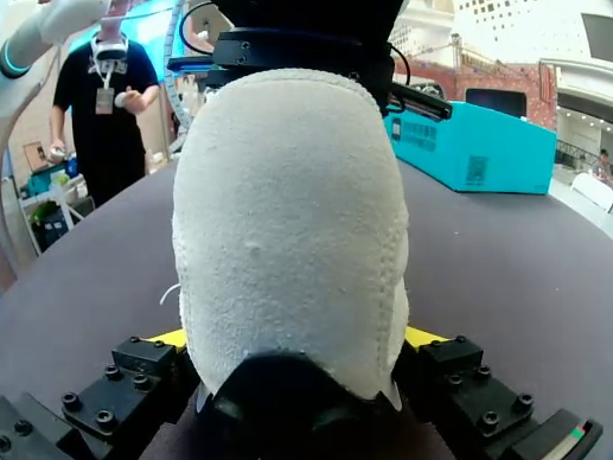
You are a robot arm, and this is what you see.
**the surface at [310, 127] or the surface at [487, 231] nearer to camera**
surface at [310, 127]

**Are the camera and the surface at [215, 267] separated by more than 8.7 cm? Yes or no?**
no

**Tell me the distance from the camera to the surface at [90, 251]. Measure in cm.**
21.9

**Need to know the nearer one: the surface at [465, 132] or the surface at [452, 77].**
surface at [465, 132]

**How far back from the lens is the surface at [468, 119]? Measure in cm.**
28.7

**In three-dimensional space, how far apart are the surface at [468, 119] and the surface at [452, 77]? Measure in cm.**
657.0

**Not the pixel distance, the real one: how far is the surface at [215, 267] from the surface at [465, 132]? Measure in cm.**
39.1

